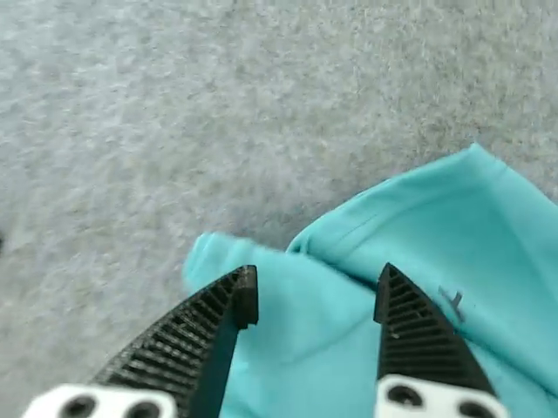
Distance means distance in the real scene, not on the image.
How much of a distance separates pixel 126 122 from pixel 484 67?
0.185m

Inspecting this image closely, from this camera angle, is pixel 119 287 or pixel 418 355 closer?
pixel 418 355

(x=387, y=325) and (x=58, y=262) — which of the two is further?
(x=58, y=262)

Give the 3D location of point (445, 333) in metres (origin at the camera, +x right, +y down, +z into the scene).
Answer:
(0.041, 0.030, 0.094)

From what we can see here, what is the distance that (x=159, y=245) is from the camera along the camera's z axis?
19.1cm

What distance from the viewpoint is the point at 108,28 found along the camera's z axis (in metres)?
0.197

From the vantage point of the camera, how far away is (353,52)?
204 mm

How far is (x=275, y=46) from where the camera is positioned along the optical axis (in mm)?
201

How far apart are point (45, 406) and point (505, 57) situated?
0.244m

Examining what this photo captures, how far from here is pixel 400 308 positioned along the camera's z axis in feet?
0.344

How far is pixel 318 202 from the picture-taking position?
197mm

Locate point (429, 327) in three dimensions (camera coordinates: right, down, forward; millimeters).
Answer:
(39, 30, 97)

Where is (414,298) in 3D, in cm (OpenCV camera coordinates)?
(4.0, 2.5, 11.0)

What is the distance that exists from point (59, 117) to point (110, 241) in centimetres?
6.5

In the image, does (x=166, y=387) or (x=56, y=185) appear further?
(x=56, y=185)

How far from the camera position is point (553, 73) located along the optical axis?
21.1 centimetres

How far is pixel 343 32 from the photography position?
8.05 inches

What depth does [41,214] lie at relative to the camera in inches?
7.42

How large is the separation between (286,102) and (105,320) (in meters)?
0.137

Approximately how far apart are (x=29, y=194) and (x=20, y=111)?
41mm

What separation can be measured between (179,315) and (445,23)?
0.200 m
